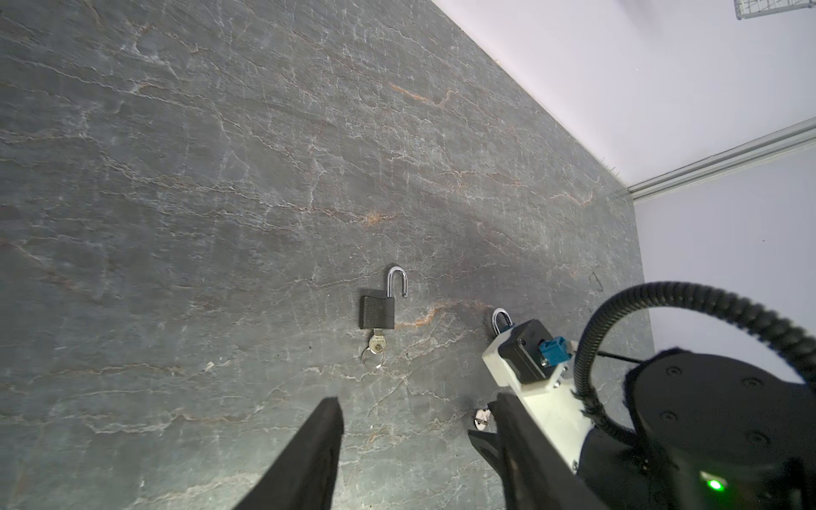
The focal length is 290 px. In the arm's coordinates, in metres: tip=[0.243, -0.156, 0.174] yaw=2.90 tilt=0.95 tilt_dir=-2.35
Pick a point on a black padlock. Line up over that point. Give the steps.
Black padlock: at (375, 307)
Where the gripper would land: (288, 379)
Error right in the image: about 0.065 m
Error up in the image: about 0.054 m
Image right, in the arm's axes = (cos(yaw), sin(yaw)) = (cos(2.90), sin(2.90)) = (-0.971, 0.239)
Image up, in the arm's axes = (-sin(yaw), cos(yaw)) = (-0.239, -0.971)
Move = error right * image right + error up * image up = 0.065 * (-0.971, 0.239) + 0.054 * (-0.239, -0.971) = (-0.076, -0.037) m
Goal = tip + move = (0.243, -0.156) + (-0.076, -0.037) = (0.167, -0.193) m
Distance to move = sqrt((-0.076)^2 + (-0.037)^2) = 0.085 m
Lined up to begin with (within 0.02 m)? 0.085 >= 0.02, so no
